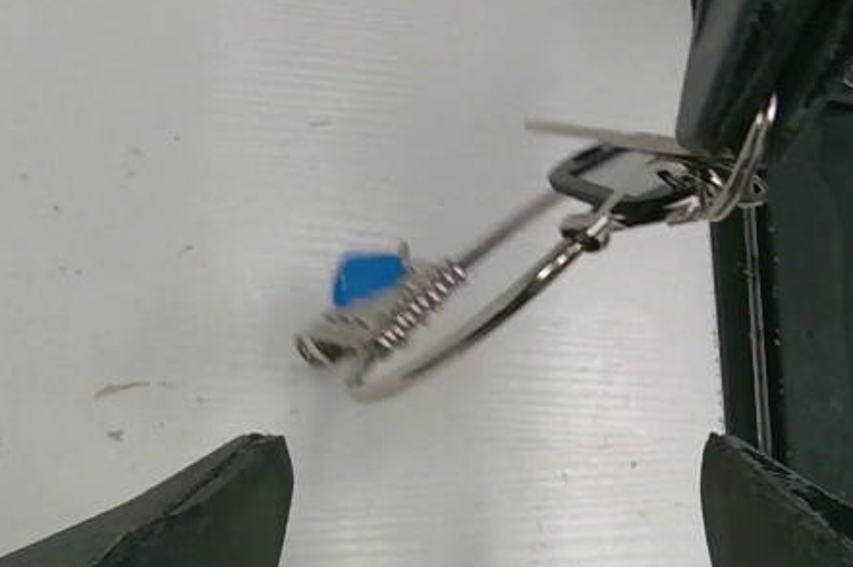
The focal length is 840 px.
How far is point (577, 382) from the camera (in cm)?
33.3
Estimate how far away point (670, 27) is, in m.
0.387
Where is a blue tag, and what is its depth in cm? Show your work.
Location: (367, 269)
Endpoints: (334, 280), (400, 280)
Size in the image = 400 - 334 = 66 px
Physical size: about 2.5 cm
Distance = focal length * physical size / size in the image = 840 * 2.5 / 66 = 31.8 cm
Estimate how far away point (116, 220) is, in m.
0.305
